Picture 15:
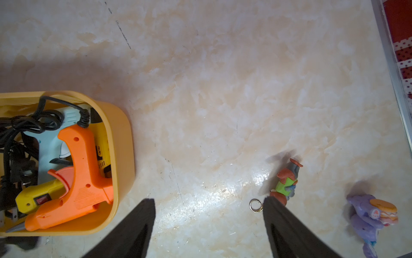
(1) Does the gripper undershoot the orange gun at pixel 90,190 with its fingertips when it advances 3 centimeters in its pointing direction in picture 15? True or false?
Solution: true
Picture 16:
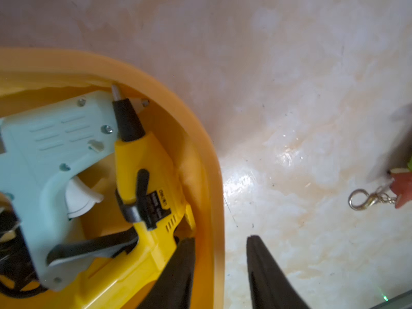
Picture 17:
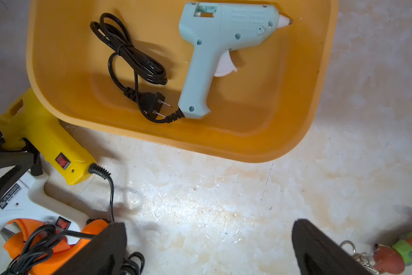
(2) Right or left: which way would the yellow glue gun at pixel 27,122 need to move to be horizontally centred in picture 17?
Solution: right
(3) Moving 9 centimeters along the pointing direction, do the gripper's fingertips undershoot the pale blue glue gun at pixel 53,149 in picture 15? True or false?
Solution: true
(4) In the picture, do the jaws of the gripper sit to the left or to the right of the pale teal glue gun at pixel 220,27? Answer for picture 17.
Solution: left
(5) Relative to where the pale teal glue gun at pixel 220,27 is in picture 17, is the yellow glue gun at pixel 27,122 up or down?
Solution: down
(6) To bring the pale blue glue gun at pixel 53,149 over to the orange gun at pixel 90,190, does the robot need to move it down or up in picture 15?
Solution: down
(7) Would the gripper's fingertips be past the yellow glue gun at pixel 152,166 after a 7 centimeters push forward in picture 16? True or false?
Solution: true
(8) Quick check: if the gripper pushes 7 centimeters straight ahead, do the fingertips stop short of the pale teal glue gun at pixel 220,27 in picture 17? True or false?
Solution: true
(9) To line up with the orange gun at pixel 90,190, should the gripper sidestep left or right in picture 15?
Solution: left
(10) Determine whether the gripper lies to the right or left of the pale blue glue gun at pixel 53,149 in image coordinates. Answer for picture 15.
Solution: right
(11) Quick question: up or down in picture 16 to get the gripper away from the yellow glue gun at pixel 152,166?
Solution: down
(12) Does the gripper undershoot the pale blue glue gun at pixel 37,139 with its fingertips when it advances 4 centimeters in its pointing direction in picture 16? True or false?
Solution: false
